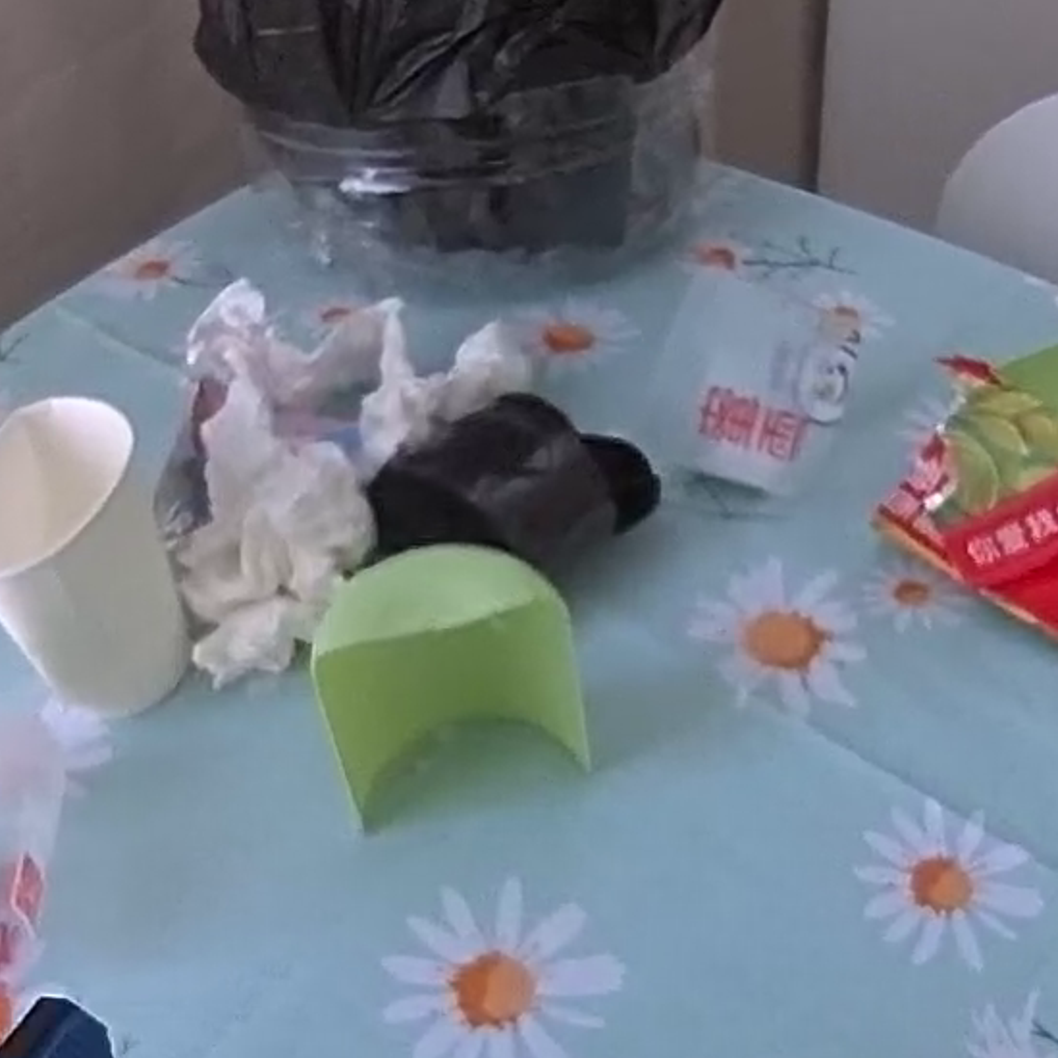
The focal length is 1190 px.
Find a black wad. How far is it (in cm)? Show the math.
Location: (505, 486)
Edge pixels: (375, 474), (660, 492)
Span in the image = √((660 − 375)² + (492 − 474)²) = 286 px
Physical span ≈ 9.6 cm
Distance from the camera = focal length × physical span / span in the image = 1190 × 9.6 / 286 = 39.9 cm
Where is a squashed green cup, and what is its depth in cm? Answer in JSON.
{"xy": [448, 679], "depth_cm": 33.3}
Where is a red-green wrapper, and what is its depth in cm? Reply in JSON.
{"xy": [1055, 515], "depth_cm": 37.9}
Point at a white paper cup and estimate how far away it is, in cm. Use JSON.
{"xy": [72, 554], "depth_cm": 32.3}
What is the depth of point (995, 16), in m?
1.291
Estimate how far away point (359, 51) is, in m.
0.416
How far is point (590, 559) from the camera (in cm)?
42.5
